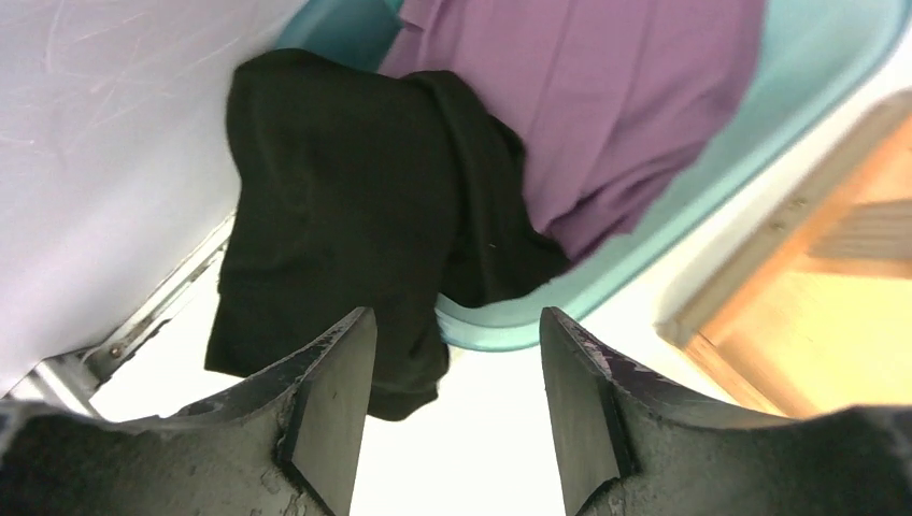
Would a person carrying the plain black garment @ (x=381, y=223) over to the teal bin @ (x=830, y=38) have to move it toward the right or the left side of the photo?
right
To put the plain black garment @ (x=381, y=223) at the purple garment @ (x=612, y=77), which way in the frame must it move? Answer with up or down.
up
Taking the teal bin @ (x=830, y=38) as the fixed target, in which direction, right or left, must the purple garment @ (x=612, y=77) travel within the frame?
right
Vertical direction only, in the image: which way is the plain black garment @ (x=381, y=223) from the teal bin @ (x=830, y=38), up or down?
down
